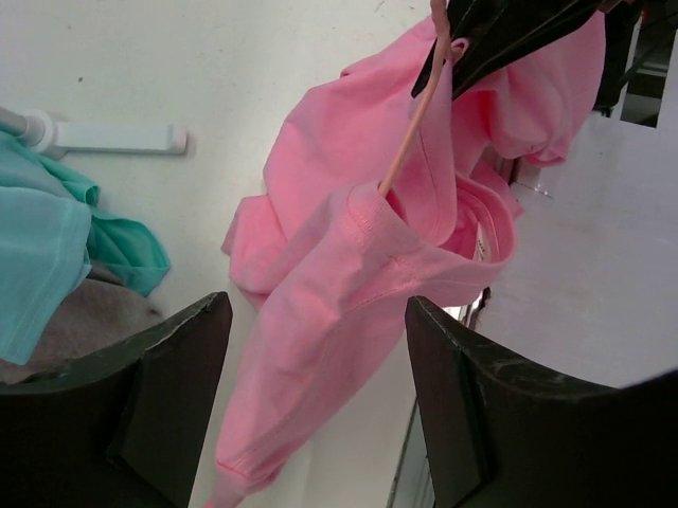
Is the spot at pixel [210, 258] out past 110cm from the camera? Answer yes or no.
No
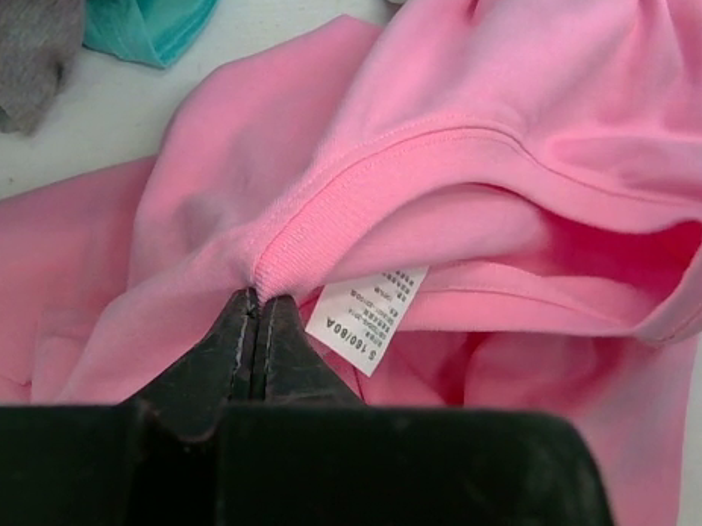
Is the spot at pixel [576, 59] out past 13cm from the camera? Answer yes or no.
Yes
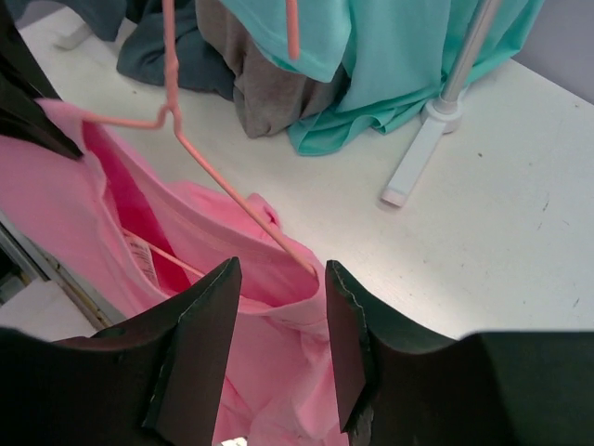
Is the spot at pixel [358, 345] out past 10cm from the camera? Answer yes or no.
No
